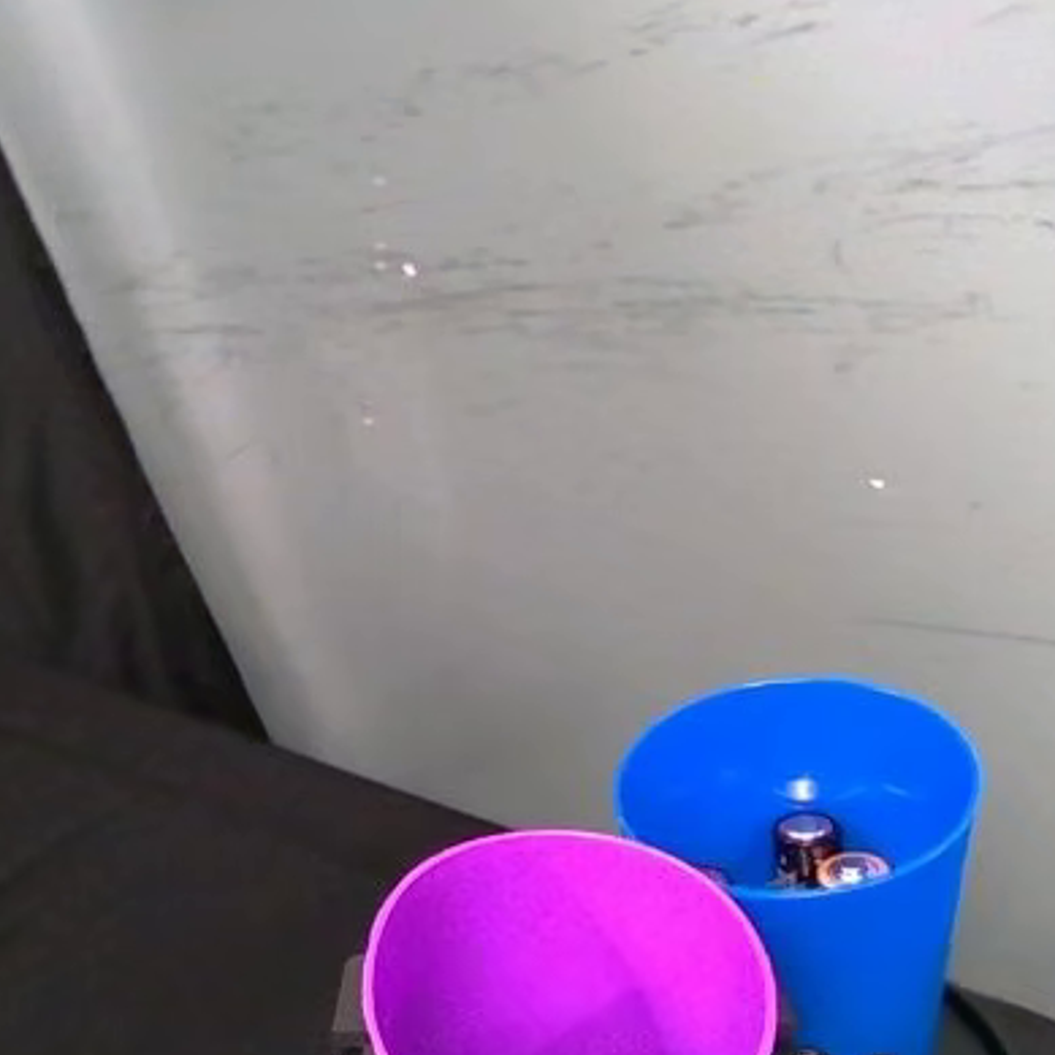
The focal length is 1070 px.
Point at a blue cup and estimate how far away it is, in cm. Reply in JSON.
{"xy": [749, 755], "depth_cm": 22.7}
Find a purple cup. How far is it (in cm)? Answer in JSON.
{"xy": [570, 999], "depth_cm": 16.2}
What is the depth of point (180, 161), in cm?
83.2
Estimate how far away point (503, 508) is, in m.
0.805
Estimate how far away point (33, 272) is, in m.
0.836
